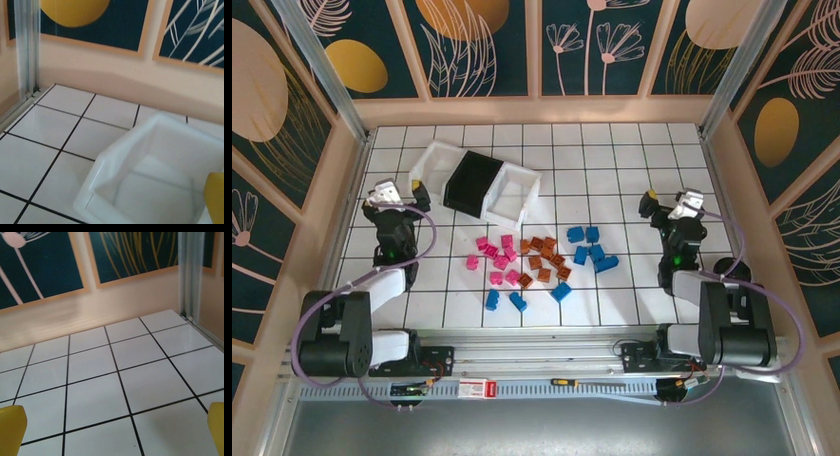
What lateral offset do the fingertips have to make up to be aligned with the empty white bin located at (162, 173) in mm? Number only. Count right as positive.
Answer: +113
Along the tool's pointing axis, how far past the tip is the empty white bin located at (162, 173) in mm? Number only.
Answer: 192
